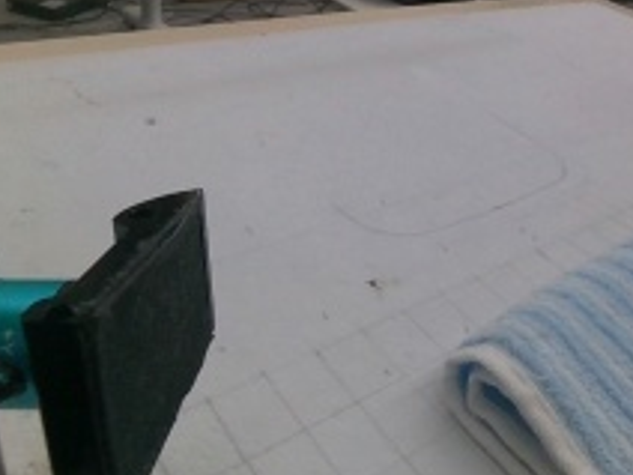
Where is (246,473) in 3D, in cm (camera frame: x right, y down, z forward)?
(-1.9, 6.4, 18.4)

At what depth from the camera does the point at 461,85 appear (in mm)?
421

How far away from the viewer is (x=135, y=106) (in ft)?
1.141

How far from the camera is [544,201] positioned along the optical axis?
31.4 cm

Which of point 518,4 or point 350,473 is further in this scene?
point 518,4

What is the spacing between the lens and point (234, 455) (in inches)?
7.41

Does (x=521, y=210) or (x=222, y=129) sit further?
(x=222, y=129)

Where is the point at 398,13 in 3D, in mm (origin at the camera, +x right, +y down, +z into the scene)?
(69, -188, 531)

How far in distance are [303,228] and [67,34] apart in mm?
1952

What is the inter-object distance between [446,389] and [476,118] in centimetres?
21.8

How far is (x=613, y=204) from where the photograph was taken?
32.0cm

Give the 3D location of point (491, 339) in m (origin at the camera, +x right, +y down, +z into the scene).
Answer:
(0.057, 0.033, 0.206)

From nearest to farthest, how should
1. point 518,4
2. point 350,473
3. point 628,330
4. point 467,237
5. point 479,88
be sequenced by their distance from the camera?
point 350,473, point 628,330, point 467,237, point 479,88, point 518,4

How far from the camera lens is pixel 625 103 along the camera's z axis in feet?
1.409

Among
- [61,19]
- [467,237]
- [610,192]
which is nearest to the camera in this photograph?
[467,237]

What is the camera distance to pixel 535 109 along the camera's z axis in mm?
406

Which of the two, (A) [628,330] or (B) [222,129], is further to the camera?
(B) [222,129]

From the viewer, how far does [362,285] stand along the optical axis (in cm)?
25.1

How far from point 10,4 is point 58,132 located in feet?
6.793

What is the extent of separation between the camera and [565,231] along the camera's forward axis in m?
0.295

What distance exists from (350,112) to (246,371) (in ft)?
0.654

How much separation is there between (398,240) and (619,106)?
9.69 inches

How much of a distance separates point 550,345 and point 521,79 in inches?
11.31
